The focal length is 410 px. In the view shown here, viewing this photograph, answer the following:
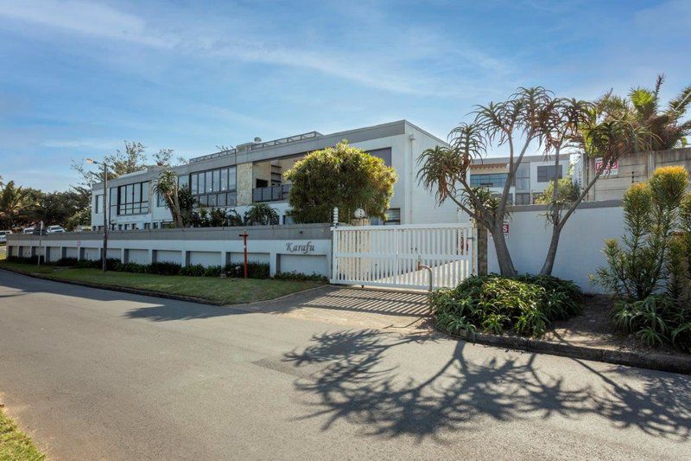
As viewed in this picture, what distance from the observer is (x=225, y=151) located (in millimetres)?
29297

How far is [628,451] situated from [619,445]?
0.27 feet

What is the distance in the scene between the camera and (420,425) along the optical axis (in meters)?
3.62

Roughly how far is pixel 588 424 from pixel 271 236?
13452mm

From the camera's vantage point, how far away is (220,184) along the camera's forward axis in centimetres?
2827

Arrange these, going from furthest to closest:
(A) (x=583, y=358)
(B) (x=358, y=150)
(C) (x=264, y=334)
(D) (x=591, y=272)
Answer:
(B) (x=358, y=150) → (D) (x=591, y=272) → (C) (x=264, y=334) → (A) (x=583, y=358)

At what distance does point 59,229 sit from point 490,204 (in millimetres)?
49861

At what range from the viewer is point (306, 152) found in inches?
926

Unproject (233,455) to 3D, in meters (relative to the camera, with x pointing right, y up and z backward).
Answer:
(-0.87, -1.74, -3.15)

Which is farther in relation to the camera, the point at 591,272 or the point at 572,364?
the point at 591,272

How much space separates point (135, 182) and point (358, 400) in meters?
36.5

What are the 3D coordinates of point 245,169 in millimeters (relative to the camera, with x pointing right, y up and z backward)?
(-6559, 3975, -26703)

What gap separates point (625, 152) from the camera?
8.83 m

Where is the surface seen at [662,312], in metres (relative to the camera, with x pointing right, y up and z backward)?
(4.71, -1.22, -6.03)

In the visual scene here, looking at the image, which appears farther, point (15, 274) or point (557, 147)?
point (15, 274)

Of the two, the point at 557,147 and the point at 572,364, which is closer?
the point at 572,364

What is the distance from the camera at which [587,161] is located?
13.4m

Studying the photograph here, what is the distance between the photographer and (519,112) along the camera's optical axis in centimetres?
931

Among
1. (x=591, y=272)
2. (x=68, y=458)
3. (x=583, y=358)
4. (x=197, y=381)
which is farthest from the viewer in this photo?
(x=591, y=272)

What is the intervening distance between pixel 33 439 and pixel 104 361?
88.6 inches

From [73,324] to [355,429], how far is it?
721 cm

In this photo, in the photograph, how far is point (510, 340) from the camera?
20.9 ft

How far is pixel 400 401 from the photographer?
13.6 ft
